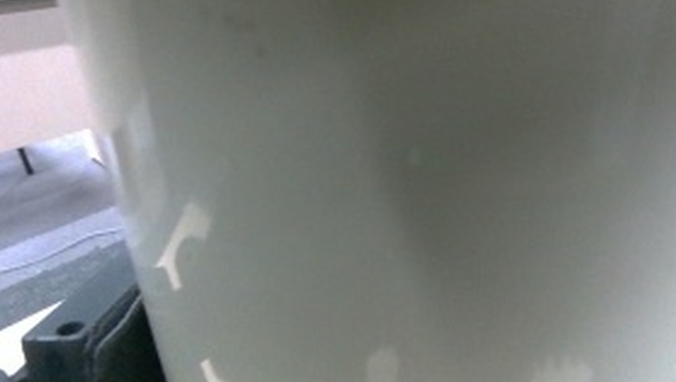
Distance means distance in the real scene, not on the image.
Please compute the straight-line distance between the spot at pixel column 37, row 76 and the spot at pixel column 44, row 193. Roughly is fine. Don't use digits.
two feet

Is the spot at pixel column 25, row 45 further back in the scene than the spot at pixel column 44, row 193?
no

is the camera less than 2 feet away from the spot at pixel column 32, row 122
no

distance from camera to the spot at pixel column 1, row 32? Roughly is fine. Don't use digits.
four feet

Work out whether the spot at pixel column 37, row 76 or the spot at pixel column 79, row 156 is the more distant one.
the spot at pixel column 79, row 156

